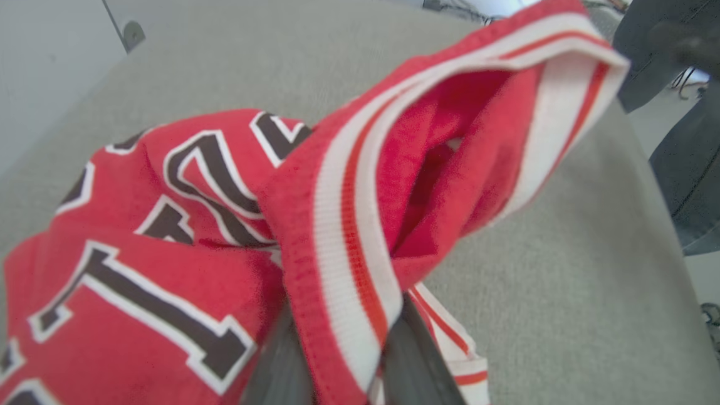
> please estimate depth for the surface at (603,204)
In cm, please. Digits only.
21.3
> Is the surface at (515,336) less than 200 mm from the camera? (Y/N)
Y
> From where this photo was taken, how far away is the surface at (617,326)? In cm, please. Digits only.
17.1
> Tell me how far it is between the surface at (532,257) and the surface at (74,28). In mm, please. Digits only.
453
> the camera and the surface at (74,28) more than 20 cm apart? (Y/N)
Y
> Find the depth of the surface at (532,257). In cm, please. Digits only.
18.2
